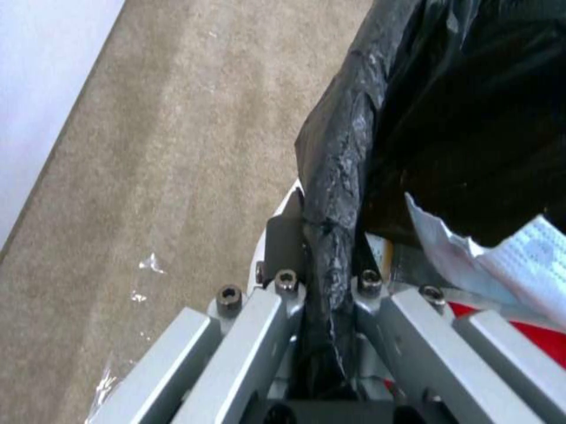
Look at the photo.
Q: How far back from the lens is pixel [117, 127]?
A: 55.6 cm
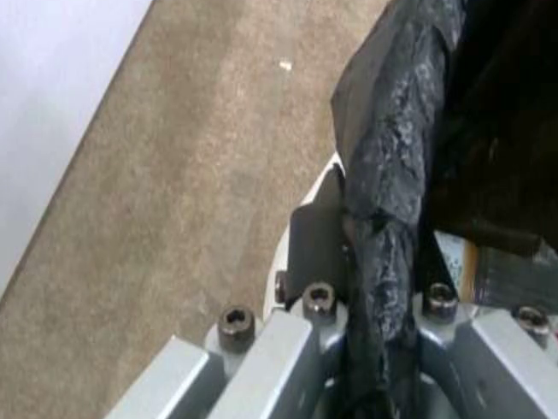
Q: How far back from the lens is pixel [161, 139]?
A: 60.5 cm
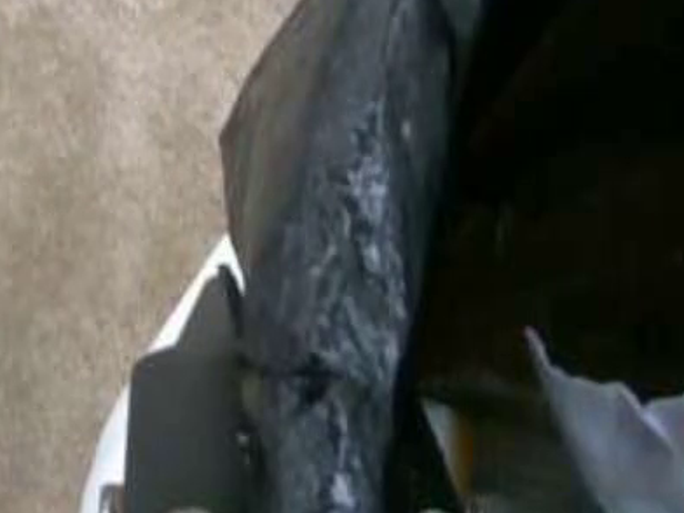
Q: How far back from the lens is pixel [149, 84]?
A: 61.6 cm
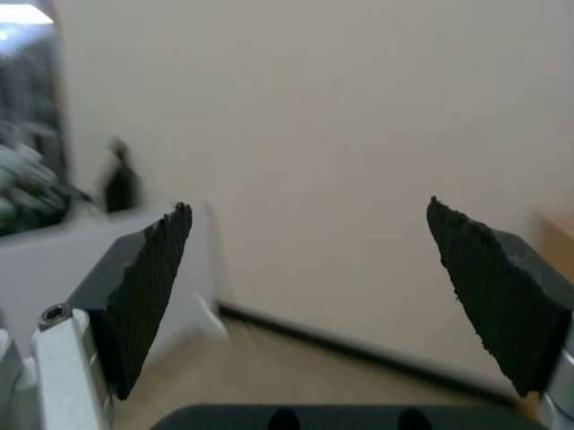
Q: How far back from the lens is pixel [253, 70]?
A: 109.0 cm
